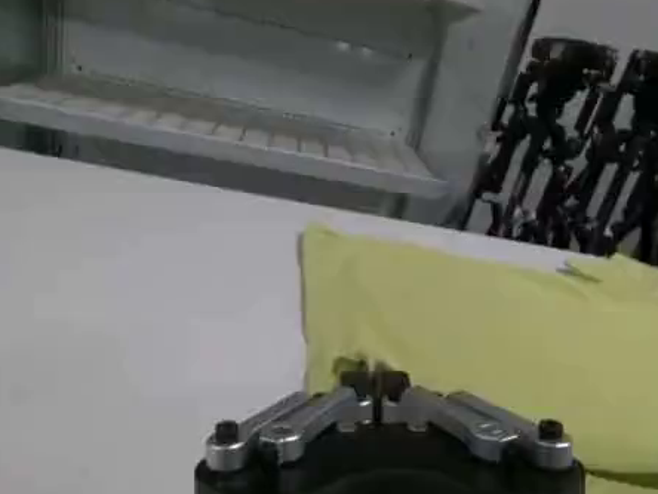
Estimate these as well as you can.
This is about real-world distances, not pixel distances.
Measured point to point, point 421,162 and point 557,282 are 26.6 inches apart.
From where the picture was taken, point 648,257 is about 51.9 inches away.
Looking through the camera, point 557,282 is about 18.1 inches away.
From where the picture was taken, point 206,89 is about 49.3 inches away.
